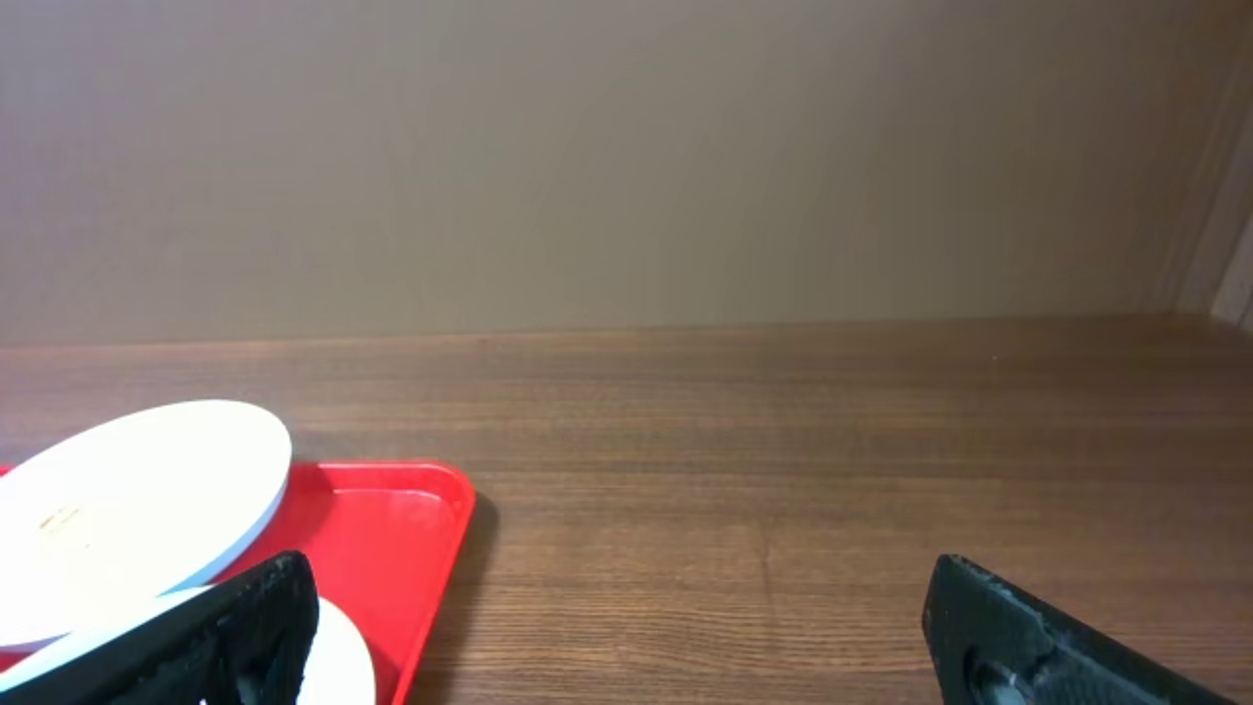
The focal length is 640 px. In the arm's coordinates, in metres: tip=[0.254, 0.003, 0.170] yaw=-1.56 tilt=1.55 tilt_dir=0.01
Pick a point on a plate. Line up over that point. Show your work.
Plate: at (128, 517)
Spot straight below the gripper: below the image
Error right in the image ≈ -0.313 m
Error up in the image ≈ 0.232 m
Image right, in the arm's axes = (cos(yaw), sin(yaw)) = (cos(-1.56), sin(-1.56)) = (0.011, -1.000)
Image up, in the arm's axes = (-sin(yaw), cos(yaw)) = (1.000, 0.011)
Move = error right × image right + error up × image up = -0.313 × (0.011, -1.000) + 0.232 × (1.000, 0.011) = (0.229, 0.316) m
Target = tip + move = (0.254, 0.003) + (0.229, 0.316) = (0.483, 0.319) m
Length of the move = √(0.229² + 0.316²) = 0.390 m
Lined up before the move (within 0.02 m)? 0.390 ≥ 0.02, so no
